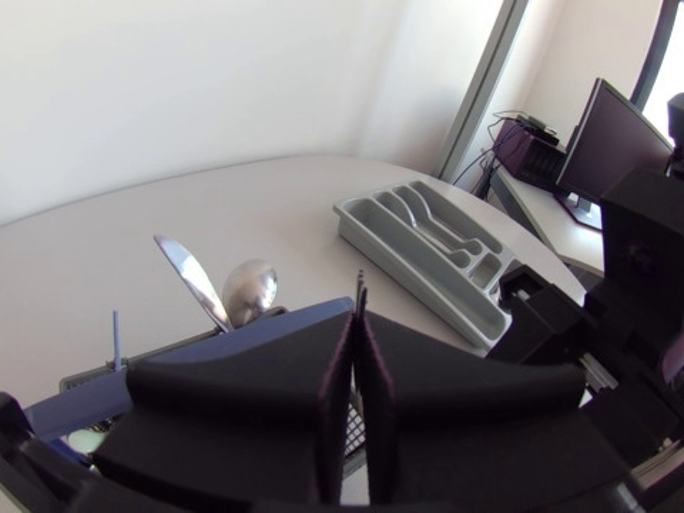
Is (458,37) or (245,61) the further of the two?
(458,37)

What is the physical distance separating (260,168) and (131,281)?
40.0 centimetres

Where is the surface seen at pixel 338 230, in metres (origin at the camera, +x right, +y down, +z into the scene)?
(-0.006, -0.047, 0.578)

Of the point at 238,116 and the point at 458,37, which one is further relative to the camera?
the point at 458,37

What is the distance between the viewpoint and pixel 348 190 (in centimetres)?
71.4

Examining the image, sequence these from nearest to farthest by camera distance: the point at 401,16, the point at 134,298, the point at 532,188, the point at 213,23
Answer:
the point at 134,298, the point at 213,23, the point at 401,16, the point at 532,188

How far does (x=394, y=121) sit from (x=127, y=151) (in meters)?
0.789

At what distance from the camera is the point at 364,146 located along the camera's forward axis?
95.8cm

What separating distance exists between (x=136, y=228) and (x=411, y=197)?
0.545 m

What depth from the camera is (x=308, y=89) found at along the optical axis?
2.237 ft

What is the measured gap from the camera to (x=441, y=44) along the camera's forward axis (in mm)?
848

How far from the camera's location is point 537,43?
1.305 metres

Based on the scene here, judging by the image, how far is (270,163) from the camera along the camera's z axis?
719 millimetres

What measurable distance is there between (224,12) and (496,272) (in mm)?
721

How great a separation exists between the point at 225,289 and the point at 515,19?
90.6cm

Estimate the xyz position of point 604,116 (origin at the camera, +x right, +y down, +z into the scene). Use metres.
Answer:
(0.929, -0.479, 0.779)

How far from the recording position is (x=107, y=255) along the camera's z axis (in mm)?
398

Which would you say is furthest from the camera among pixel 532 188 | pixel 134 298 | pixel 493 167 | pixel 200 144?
pixel 493 167

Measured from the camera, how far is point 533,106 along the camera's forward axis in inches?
65.04

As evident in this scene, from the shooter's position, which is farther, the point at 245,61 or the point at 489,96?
the point at 489,96

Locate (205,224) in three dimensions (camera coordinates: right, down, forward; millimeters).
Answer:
(-231, -51, 512)

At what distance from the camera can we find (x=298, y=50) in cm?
59.1

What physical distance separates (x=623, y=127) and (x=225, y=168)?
4.385 ft
